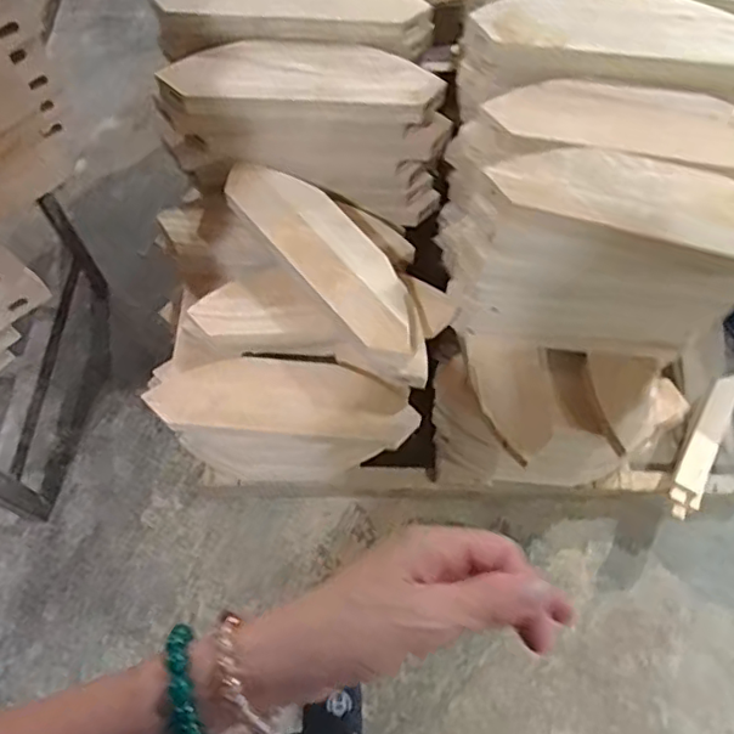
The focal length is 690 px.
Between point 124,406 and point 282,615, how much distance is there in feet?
3.549

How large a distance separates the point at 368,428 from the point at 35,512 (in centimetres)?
72.0

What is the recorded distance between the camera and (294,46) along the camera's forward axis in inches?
32.75

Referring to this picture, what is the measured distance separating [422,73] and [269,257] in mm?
288

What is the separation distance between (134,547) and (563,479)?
74.9 centimetres

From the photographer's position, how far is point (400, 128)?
829 millimetres

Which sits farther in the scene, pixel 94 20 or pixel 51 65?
pixel 94 20

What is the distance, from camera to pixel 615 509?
1.235m

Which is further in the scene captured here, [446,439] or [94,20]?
[94,20]

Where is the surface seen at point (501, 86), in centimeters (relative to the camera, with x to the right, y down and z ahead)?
(14.6, -30.5, 74.5)

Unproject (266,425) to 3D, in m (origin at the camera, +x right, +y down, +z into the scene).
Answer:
(-0.119, 0.070, 0.812)

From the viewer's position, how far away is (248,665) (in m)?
0.269

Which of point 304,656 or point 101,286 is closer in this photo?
point 304,656

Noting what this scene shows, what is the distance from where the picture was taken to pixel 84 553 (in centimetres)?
118.2

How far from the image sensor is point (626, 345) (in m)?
0.891

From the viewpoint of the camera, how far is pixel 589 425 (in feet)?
2.997

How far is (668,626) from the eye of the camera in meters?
1.162

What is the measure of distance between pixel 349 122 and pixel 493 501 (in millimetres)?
701

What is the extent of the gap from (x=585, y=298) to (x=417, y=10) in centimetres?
40.4

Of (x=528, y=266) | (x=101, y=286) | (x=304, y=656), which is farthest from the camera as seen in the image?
(x=101, y=286)

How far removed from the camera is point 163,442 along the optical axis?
1255 mm

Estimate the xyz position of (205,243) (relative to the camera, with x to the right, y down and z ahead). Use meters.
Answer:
(-0.211, -0.162, 0.899)

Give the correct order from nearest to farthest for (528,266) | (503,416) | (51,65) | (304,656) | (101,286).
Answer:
(304,656) < (51,65) < (528,266) < (503,416) < (101,286)
